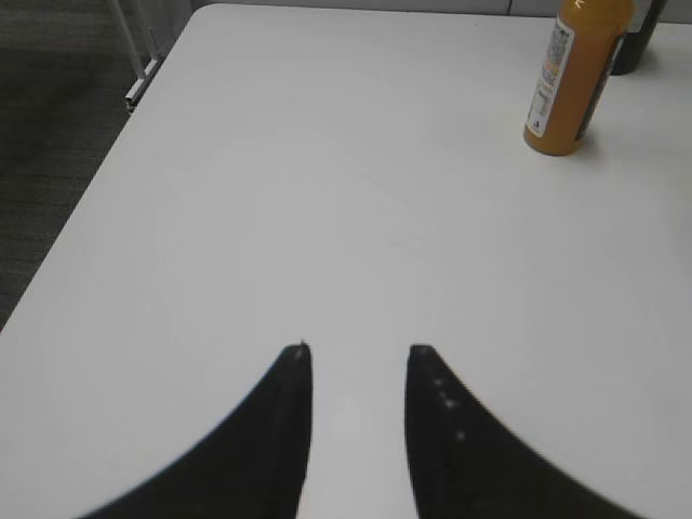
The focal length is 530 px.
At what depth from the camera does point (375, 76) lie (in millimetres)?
590

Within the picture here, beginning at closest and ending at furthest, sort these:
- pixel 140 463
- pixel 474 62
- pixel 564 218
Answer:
1. pixel 140 463
2. pixel 564 218
3. pixel 474 62

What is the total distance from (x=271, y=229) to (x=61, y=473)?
0.228 m

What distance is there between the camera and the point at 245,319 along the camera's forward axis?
40.1 cm

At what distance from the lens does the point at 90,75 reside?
171.8 centimetres

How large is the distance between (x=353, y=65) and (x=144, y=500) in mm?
590

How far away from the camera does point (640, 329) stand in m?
0.377

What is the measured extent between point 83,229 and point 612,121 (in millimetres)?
500

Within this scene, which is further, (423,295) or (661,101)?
(661,101)

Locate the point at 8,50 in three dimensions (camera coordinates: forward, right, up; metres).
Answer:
(1.851, -1.182, 0.673)

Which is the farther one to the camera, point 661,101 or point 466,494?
point 661,101

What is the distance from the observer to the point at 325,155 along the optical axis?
512 millimetres

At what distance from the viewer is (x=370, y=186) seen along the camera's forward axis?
482 mm

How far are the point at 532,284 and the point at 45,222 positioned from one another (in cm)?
128.3

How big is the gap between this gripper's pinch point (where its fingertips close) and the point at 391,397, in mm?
248

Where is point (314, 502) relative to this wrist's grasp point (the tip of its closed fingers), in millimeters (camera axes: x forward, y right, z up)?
(198, -23, -121)

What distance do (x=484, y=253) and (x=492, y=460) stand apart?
0.364m

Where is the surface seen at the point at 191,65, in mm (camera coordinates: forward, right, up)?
(626, -184, 210)

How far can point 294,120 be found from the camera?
1.801ft

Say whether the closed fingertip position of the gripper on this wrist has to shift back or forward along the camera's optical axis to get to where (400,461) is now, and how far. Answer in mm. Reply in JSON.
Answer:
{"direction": "forward", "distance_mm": 210}

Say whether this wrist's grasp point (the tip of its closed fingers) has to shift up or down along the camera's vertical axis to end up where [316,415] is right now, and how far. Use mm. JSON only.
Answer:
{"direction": "down", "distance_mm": 81}

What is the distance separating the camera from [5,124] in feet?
5.199

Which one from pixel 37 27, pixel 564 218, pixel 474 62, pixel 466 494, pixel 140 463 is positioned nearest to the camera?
pixel 466 494

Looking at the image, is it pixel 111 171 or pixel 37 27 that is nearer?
pixel 111 171

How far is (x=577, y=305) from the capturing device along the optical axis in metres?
0.392

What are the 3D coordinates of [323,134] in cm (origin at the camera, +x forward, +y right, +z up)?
(53.2, -2.6, 11.0)
